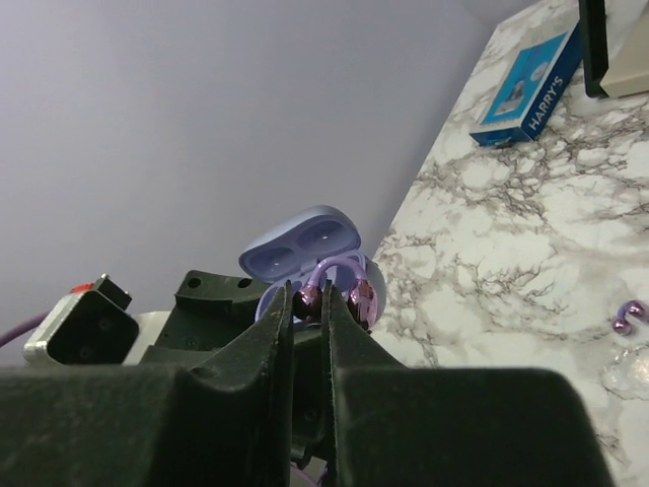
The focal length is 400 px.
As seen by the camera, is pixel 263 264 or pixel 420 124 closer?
pixel 263 264

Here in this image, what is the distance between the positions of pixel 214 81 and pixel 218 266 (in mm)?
329

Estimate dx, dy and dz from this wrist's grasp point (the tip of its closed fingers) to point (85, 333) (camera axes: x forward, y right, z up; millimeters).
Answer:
(61, -123, -27)

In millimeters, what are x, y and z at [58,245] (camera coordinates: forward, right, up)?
(658, -449, 1)

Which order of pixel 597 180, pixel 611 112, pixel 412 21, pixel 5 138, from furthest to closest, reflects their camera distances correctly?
pixel 412 21, pixel 5 138, pixel 611 112, pixel 597 180

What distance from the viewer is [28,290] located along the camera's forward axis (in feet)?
2.153

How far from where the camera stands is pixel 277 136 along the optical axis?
74.1 cm

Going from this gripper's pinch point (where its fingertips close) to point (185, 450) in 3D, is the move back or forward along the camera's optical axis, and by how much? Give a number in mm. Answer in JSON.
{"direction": "back", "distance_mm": 107}

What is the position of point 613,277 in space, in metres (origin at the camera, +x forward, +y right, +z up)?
(0.347, 0.252, -0.028)

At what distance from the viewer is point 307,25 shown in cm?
73.2

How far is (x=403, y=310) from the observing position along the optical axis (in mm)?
610

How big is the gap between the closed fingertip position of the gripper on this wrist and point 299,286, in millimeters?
37

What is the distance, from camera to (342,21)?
74.9 cm

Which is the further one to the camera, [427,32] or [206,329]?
[427,32]

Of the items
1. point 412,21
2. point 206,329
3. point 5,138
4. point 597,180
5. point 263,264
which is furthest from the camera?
point 412,21

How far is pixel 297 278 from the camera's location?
0.185 meters

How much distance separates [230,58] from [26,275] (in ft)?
1.653

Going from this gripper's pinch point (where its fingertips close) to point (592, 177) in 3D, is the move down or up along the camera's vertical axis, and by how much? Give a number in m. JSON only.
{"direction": "up", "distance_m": 0.092}

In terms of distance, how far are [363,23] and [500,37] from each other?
267mm

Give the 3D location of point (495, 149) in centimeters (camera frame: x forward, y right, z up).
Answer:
(60.1, 25.5, 14.6)

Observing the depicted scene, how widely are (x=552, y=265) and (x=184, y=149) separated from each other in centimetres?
59.3

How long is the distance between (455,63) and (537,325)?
63.3cm

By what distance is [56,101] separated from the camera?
24.66 inches

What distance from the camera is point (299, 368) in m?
0.160

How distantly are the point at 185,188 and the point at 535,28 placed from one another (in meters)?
0.625

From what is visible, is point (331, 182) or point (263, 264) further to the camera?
point (331, 182)

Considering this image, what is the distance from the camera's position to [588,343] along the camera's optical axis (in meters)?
0.338
